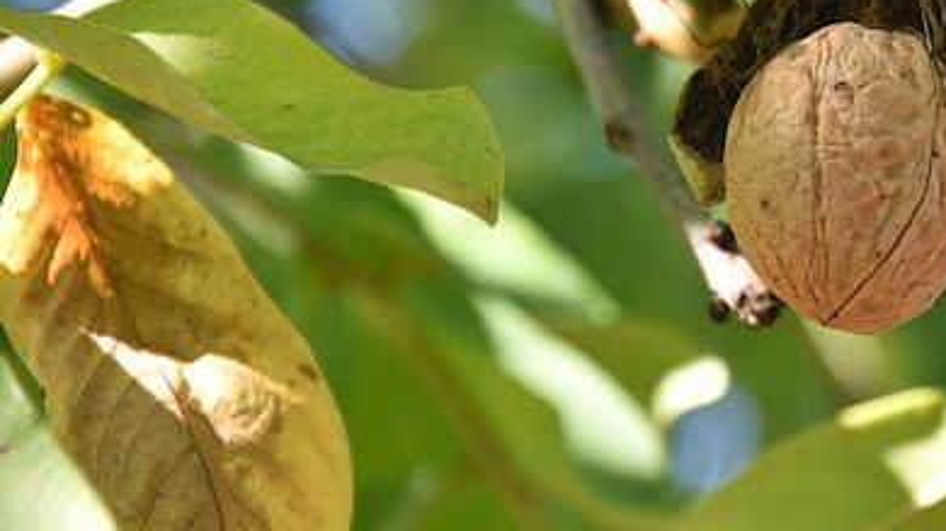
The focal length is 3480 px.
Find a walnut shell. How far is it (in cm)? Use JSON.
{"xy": [855, 178], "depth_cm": 42.0}
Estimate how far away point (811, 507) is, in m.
0.502
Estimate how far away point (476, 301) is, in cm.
55.0
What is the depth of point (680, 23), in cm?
46.2
